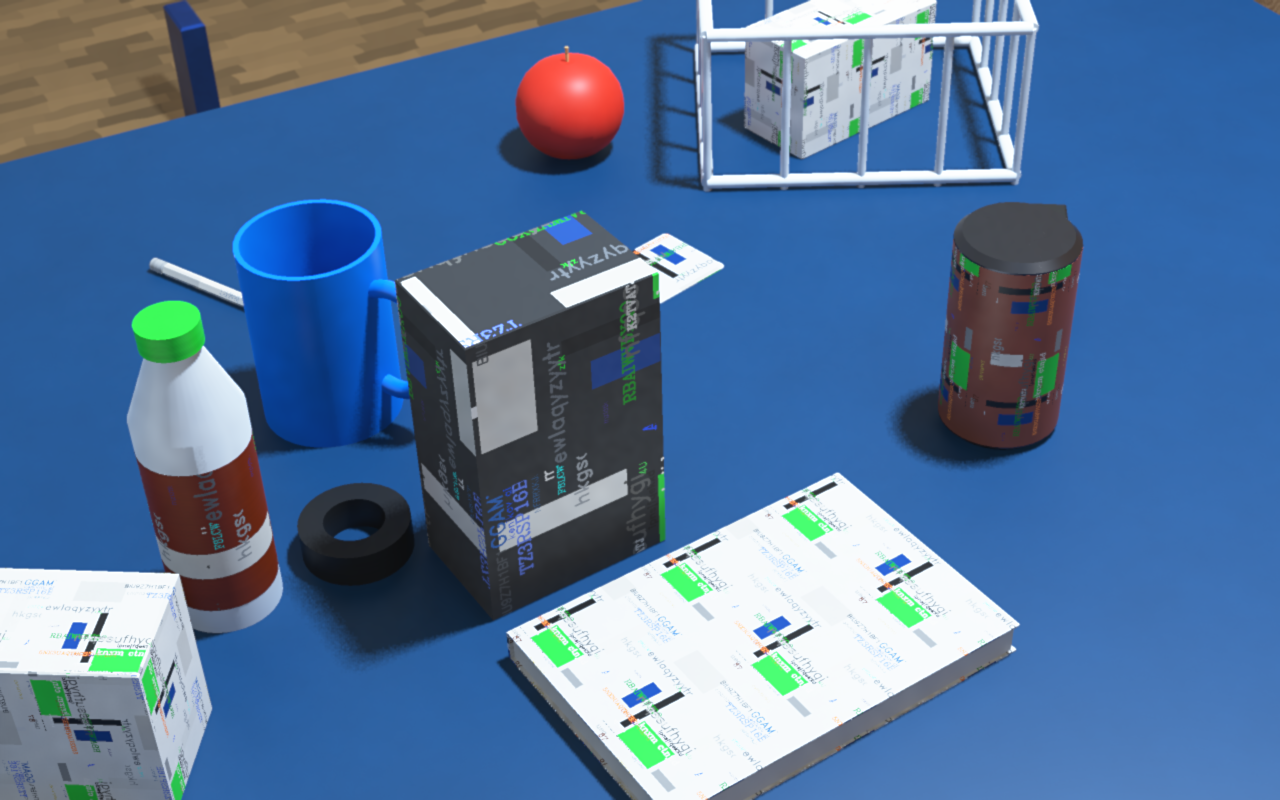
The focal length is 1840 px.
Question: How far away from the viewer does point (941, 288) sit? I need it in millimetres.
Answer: ~1126 millimeters

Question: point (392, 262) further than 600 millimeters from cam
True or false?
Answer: true

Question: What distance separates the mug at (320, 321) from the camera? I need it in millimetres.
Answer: ~969 millimeters

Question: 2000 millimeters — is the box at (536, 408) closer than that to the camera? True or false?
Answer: true

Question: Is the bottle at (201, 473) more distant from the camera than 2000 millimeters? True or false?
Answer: false

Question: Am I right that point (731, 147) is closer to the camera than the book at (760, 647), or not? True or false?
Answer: false

